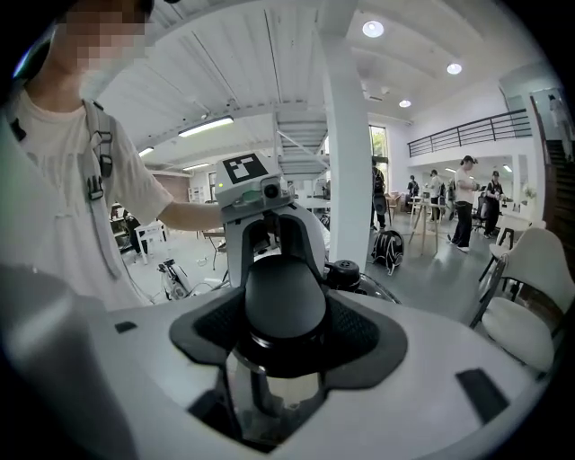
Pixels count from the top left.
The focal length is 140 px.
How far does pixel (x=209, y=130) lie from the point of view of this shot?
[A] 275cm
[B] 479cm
A
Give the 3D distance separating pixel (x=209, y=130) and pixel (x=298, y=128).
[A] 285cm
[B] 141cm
A
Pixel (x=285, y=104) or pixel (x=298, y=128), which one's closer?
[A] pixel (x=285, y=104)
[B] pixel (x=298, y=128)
B
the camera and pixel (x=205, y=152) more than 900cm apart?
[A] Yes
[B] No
B
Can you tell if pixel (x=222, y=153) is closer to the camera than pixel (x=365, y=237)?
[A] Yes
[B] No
B
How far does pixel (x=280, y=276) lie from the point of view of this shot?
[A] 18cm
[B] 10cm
B
